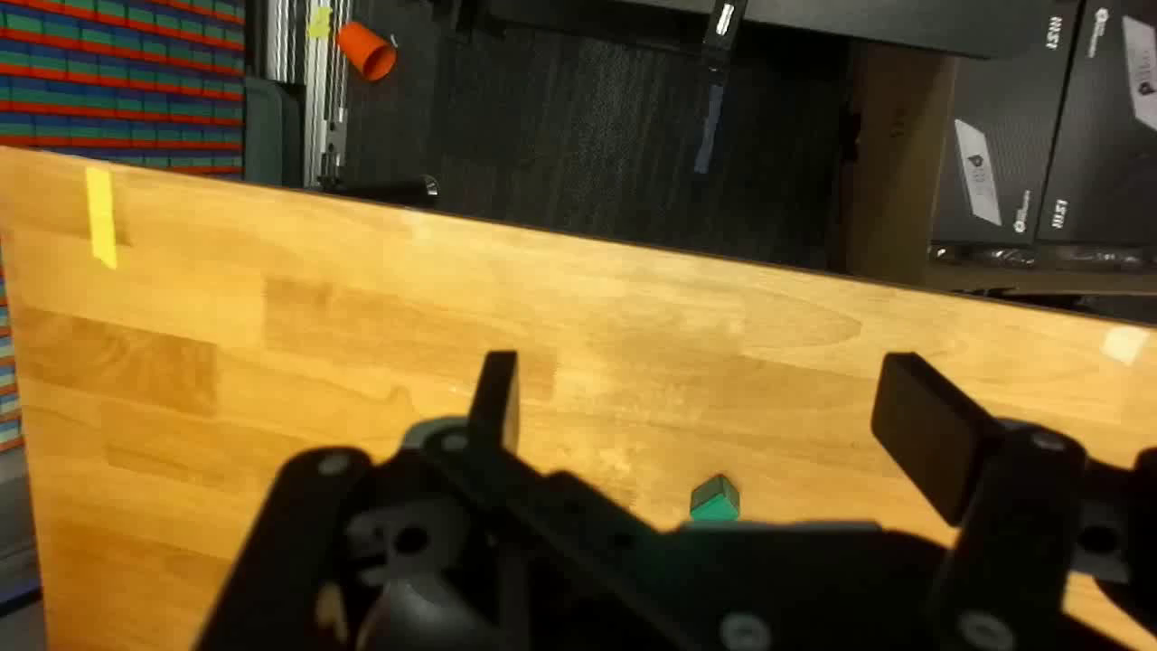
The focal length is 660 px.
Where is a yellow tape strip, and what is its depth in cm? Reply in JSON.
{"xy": [103, 218], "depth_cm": 61.1}
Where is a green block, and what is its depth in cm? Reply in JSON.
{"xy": [716, 498], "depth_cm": 52.8}
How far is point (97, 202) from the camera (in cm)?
60.9
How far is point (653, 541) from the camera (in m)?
0.08
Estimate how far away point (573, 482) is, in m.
0.10
